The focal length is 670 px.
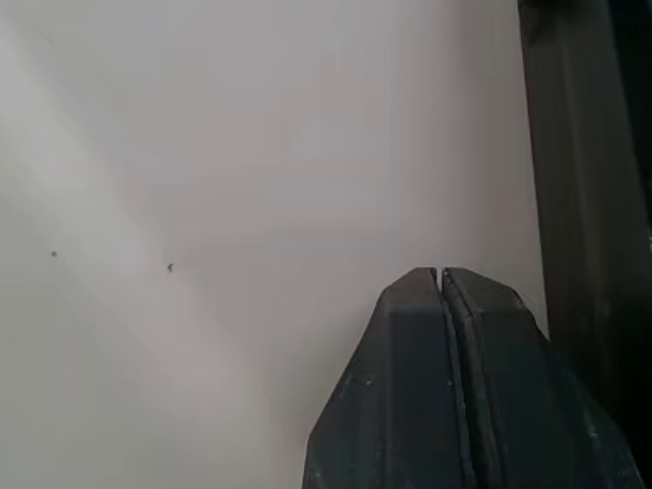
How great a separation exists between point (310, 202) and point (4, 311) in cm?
4.7

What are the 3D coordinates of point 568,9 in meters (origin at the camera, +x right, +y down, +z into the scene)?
(0.039, -0.038, 0.103)

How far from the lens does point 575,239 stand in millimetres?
93

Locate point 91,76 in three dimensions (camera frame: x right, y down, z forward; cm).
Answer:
(-3.8, -2.8, 11.2)

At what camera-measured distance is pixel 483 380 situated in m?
0.065

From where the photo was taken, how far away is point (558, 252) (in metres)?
0.097

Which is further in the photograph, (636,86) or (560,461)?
(636,86)

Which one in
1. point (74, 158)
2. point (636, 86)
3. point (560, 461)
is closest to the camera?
point (560, 461)

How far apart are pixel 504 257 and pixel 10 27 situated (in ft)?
0.297

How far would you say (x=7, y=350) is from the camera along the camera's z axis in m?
0.097

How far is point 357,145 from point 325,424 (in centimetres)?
5.8

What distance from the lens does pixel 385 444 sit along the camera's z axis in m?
0.061

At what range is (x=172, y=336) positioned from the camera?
0.098 meters

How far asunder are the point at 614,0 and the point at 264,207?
0.061 metres

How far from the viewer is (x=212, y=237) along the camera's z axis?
4.08 inches

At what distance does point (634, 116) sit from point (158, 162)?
71 millimetres

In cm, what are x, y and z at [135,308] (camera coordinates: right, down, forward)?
(-2.8, 0.9, 10.0)

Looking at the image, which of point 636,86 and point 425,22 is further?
point 425,22

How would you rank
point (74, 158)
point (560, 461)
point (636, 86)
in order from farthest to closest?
point (74, 158) > point (636, 86) > point (560, 461)

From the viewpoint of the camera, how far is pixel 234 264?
10.3 centimetres

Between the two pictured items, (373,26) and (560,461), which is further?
(373,26)

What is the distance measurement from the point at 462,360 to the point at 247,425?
0.040m

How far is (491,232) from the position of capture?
0.108 metres
